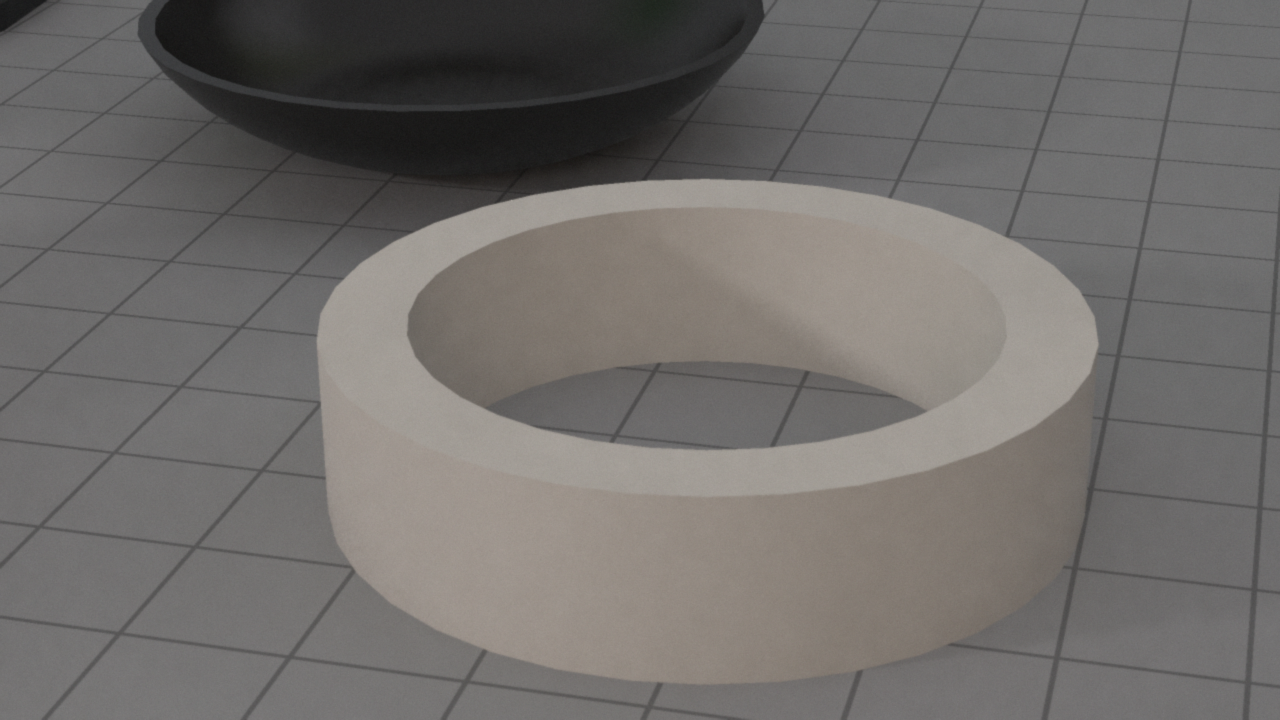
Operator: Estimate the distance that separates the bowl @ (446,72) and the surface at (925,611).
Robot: 216 millimeters.
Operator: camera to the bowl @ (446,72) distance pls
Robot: 465 millimeters.
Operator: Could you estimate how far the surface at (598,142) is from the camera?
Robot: 411 millimeters.
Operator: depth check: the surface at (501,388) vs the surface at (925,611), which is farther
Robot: The surface at (501,388).
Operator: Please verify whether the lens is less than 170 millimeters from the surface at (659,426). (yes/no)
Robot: No.
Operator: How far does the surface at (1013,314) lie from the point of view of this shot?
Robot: 310 millimeters.
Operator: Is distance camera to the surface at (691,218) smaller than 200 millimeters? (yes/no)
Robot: No.
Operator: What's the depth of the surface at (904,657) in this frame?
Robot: 280 millimeters.
